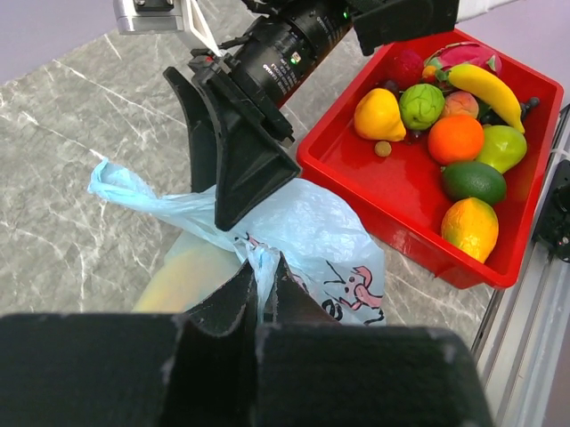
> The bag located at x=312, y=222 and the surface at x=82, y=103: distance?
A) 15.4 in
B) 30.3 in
A)
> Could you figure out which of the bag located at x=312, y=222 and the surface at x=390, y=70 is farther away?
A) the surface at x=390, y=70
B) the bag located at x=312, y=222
A)
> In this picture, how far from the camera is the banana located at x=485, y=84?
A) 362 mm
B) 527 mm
B)
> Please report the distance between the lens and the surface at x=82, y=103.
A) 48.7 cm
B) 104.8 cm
A)
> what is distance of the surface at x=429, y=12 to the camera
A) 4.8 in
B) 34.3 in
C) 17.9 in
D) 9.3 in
D)
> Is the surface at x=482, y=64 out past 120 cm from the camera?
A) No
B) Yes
A)
